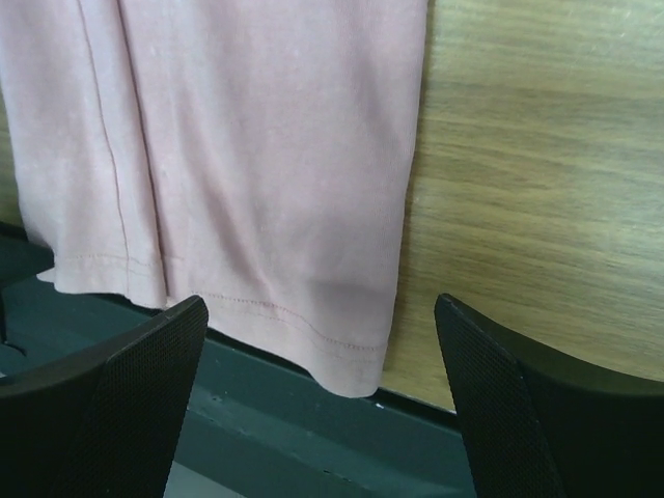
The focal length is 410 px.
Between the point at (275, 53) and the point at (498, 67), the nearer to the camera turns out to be the point at (498, 67).
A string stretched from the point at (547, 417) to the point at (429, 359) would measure 4.6 in.
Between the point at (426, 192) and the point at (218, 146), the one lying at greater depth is the point at (218, 146).
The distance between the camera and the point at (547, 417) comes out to 2.8 in.
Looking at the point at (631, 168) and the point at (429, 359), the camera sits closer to the point at (631, 168).
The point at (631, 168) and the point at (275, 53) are 5.3 in apart.
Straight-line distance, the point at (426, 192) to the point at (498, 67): 1.9 in.
